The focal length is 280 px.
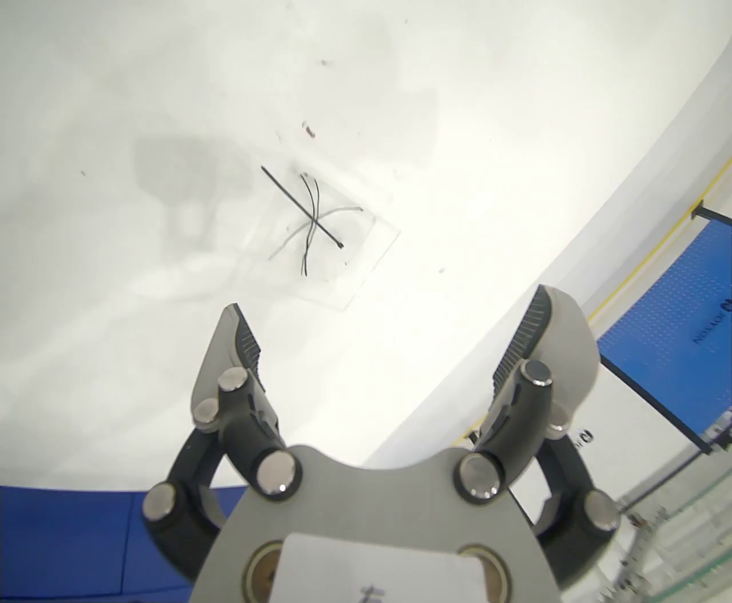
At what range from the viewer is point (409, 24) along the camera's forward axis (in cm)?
17.5

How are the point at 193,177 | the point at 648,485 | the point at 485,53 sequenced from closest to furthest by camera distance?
the point at 193,177, the point at 485,53, the point at 648,485

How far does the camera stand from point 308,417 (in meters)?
0.393

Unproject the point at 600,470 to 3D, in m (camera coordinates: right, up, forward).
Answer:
(1.792, -1.415, 2.026)

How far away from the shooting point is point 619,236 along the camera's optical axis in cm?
182.3

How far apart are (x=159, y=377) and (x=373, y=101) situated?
0.316 meters

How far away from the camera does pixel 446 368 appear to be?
46.1cm

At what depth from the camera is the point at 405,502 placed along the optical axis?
0.054 meters

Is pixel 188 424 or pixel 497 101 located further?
pixel 188 424

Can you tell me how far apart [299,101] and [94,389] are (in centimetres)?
31.5

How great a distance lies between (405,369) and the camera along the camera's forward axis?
1.364ft

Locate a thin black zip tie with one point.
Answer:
[314, 221]

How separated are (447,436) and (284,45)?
3.177 m

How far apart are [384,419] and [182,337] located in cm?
36.3

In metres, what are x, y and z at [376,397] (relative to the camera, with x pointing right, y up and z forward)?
(0.007, -0.169, 0.430)

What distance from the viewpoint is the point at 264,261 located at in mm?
233

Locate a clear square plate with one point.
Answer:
(366, 269)

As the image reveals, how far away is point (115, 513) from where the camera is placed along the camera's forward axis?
35.2 centimetres

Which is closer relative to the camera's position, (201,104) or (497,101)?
(201,104)
